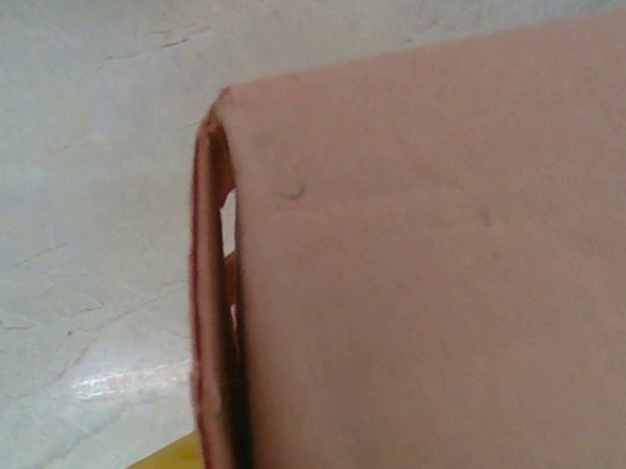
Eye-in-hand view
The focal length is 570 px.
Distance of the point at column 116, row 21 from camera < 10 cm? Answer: Nope.
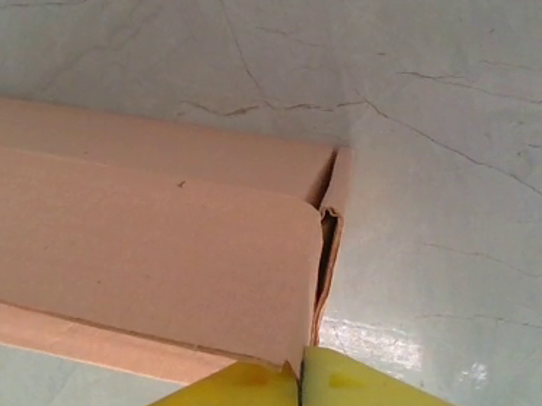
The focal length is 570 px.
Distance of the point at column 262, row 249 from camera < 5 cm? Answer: Nope.
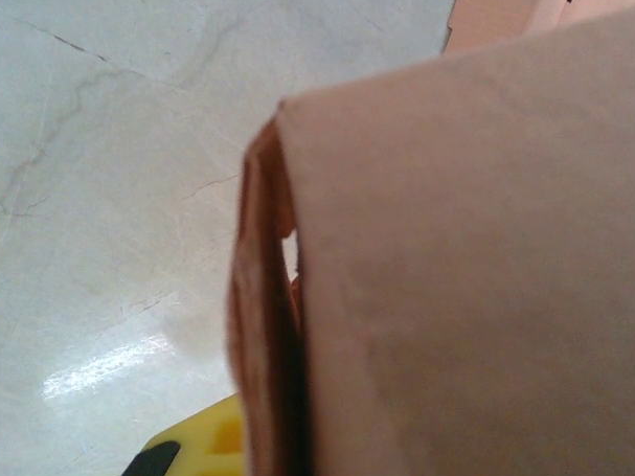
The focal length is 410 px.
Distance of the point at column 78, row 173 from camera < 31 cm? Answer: Yep.
